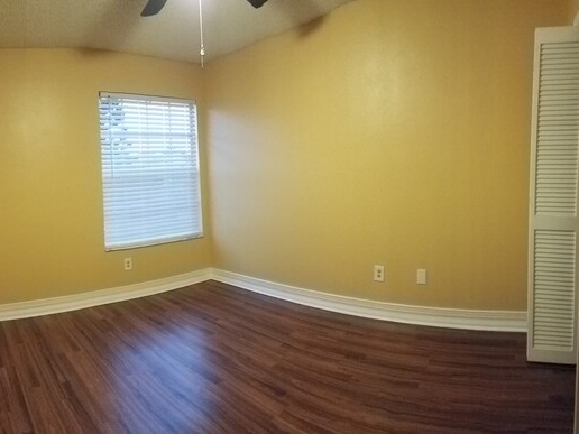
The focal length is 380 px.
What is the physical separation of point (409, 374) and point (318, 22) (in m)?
2.78

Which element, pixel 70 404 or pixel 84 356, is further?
pixel 84 356

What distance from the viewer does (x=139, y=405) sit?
1961mm

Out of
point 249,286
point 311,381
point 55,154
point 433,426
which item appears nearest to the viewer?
point 433,426

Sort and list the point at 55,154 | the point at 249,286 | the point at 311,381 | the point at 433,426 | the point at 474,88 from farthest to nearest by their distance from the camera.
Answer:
the point at 249,286 > the point at 55,154 > the point at 474,88 > the point at 311,381 > the point at 433,426

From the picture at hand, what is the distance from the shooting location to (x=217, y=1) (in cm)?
285

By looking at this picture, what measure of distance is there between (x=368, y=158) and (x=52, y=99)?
113 inches

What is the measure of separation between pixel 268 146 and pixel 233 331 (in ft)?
5.90

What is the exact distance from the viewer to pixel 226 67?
4088 mm

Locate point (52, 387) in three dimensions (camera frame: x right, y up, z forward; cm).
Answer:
(-136, -98, 210)

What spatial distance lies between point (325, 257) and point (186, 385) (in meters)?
1.68

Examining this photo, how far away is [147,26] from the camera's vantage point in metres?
3.14

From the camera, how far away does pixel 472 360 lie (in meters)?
2.44

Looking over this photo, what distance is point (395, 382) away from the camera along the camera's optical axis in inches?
86.5

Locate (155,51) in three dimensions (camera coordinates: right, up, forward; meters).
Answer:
(-1.34, 1.65, 3.73)

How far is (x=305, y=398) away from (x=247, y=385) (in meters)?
0.35

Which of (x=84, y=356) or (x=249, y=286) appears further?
(x=249, y=286)

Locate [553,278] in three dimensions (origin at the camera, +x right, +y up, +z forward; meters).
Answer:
(1.55, -0.36, 2.40)

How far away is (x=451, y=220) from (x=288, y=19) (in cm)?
210

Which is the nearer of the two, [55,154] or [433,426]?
[433,426]

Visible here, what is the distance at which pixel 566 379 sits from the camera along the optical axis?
224 cm

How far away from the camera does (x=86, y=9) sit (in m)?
2.66

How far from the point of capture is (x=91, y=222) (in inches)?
142
